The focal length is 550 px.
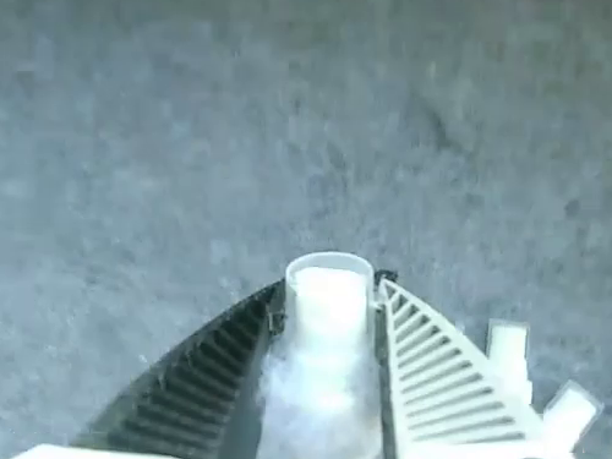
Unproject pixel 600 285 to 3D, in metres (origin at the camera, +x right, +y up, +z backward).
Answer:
(0.131, -0.025, -0.247)

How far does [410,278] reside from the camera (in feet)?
0.84

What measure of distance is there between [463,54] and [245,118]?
0.10 m

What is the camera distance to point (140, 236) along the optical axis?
271 millimetres

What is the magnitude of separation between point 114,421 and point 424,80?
20.8cm

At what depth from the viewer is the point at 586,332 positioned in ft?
0.81

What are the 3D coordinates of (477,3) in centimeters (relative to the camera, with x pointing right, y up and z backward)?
(7.7, 10.2, -24.6)

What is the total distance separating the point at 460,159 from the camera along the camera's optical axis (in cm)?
25.2

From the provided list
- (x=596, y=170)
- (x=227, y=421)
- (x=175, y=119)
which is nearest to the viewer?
(x=227, y=421)

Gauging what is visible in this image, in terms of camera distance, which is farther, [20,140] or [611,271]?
[20,140]

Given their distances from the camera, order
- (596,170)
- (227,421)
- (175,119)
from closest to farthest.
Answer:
1. (227,421)
2. (596,170)
3. (175,119)

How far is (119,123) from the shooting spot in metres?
0.27

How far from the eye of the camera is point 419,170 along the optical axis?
0.25m

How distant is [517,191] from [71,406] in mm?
237

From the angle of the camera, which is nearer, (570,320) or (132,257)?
(570,320)

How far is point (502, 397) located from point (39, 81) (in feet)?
0.86

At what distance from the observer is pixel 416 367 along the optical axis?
0.334ft

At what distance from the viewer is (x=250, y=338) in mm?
117

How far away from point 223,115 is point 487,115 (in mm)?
123

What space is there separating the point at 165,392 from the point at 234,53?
19.9cm

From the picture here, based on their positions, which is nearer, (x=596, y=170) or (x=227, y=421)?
(x=227, y=421)

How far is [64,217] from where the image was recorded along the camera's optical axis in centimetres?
27.5

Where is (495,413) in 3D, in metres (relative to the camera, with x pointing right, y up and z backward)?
(0.030, -0.029, -0.088)
